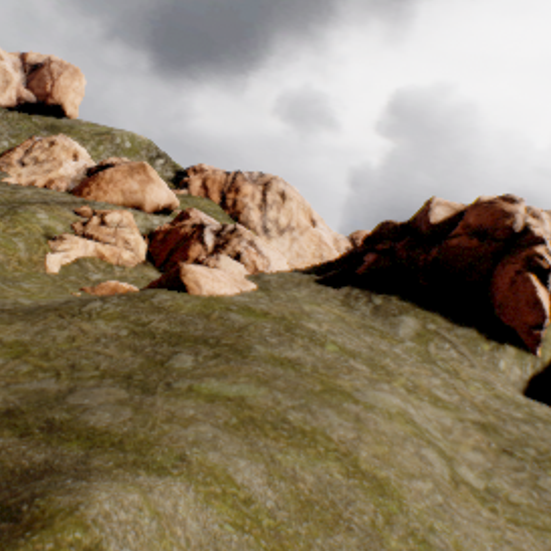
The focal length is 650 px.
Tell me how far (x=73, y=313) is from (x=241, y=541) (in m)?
12.7

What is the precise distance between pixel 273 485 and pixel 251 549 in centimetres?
182

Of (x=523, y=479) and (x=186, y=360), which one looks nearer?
(x=523, y=479)

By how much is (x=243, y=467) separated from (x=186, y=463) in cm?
96

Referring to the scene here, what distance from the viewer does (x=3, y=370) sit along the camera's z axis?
1562 cm

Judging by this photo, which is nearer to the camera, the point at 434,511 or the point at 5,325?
the point at 434,511

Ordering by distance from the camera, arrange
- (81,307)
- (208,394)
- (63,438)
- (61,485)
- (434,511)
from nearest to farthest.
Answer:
(61,485) → (63,438) → (434,511) → (208,394) → (81,307)

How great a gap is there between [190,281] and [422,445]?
10.6m

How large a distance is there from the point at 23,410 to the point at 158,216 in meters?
45.8

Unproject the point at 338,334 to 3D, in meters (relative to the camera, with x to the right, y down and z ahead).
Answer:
(1.69, 1.64, 21.00)

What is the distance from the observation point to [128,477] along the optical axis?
9431 millimetres

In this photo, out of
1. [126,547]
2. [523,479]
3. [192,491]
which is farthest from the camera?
[523,479]

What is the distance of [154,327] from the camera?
62.8 feet

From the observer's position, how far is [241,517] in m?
9.57

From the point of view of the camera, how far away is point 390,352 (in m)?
20.8

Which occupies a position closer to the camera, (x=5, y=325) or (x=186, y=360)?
(x=186, y=360)

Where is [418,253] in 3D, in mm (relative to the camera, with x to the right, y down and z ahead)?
(5514, -1107, 27797)

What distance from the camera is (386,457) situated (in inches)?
527

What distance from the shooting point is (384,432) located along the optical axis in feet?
46.7

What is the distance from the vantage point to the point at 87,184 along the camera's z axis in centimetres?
5643

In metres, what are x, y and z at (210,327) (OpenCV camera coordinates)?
(-2.06, 1.46, 19.49)

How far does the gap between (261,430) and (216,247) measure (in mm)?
34518

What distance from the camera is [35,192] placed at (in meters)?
52.8
